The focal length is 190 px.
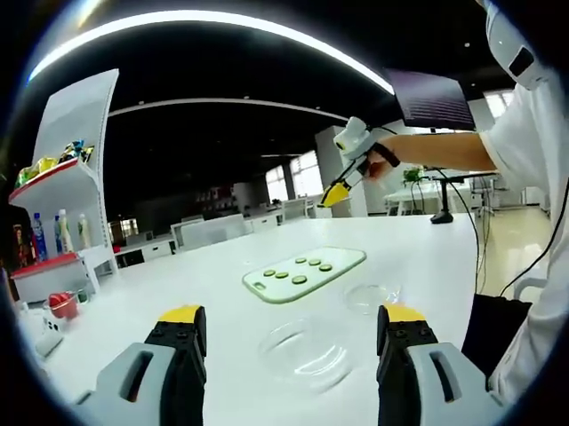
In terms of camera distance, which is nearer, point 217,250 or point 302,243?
point 302,243

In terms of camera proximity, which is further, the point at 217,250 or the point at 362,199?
the point at 362,199

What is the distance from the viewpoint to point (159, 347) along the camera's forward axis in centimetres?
5.0

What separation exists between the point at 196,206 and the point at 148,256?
234.9 cm

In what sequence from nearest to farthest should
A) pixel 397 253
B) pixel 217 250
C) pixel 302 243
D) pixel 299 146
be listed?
pixel 397 253, pixel 302 243, pixel 217 250, pixel 299 146

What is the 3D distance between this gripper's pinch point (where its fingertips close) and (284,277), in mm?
297

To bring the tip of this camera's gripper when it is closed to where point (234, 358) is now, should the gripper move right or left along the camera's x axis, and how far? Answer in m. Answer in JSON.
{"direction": "left", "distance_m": 0.067}

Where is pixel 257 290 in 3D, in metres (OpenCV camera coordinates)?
(-0.067, 0.154, 0.364)

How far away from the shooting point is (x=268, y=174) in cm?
522.1

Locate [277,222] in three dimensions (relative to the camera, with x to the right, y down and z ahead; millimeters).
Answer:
(-197, 99, 3029)

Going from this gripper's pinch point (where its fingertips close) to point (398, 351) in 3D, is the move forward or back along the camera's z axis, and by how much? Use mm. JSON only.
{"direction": "back", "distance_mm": 72}

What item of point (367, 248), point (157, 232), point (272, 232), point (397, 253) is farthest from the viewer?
point (157, 232)

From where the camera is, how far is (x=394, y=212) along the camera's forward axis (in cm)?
240.7

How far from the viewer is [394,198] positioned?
2.03m

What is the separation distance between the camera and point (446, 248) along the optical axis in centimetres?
32.6

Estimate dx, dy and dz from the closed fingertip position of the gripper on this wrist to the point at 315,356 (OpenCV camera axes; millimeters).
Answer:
(31, 108, 44)

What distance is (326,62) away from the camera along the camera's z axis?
82.60 inches

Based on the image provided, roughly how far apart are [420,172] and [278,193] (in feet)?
12.68

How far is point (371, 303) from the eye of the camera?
0.810ft

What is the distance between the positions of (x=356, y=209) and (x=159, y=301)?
459.5 centimetres

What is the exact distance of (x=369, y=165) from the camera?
35.5 centimetres

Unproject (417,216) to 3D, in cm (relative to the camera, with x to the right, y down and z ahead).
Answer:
(57.4, 0.4, 71.0)

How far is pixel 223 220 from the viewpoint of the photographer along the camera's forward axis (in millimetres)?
1204

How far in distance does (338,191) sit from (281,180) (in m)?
5.25

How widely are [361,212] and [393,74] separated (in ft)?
13.60

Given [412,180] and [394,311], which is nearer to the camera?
[394,311]

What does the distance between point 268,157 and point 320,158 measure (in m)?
1.48
